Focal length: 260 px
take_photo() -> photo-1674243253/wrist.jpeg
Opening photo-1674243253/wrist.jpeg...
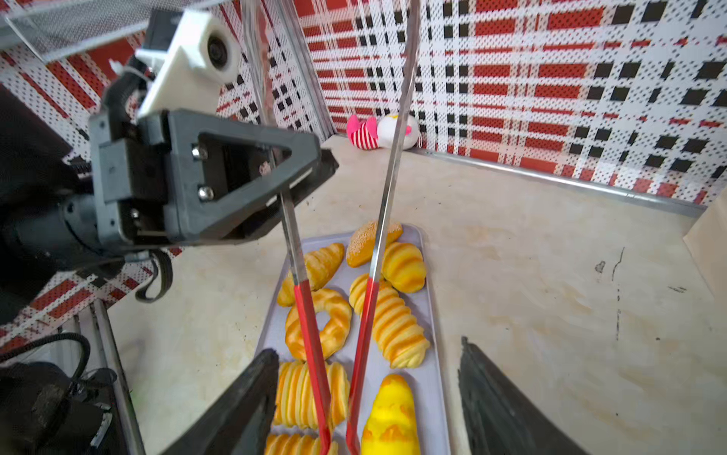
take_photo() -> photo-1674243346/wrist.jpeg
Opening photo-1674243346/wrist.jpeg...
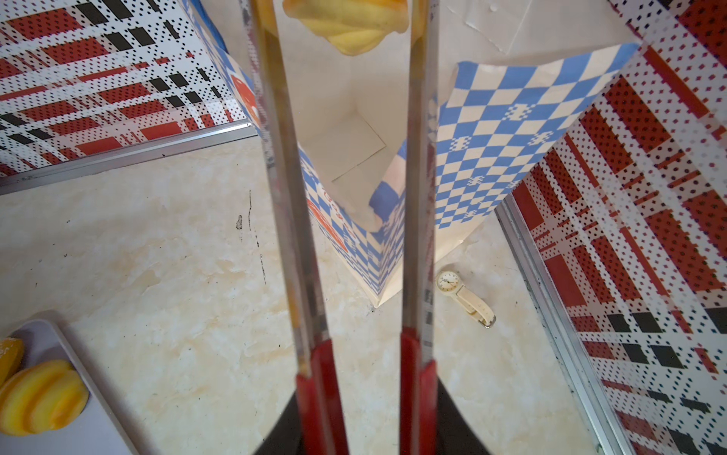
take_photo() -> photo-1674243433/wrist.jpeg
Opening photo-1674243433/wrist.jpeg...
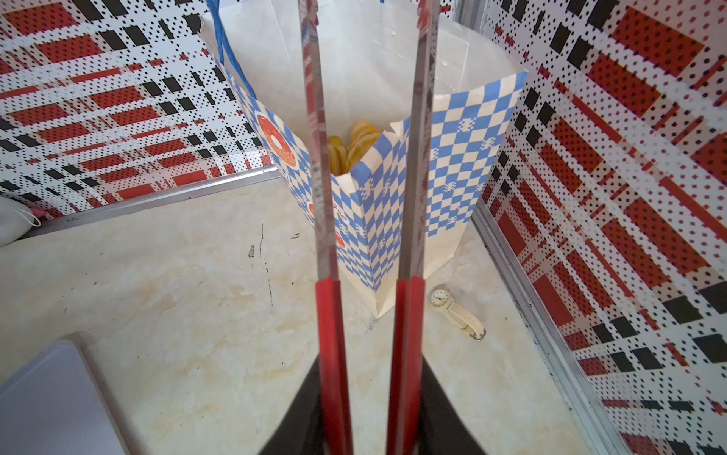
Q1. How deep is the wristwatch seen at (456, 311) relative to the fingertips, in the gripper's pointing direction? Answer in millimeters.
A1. 184 millimeters.

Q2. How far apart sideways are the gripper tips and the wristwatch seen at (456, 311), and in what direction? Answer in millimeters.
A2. Right by 118 millimeters.

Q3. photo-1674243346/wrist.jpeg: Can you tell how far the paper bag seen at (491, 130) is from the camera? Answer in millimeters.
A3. 132 millimeters.

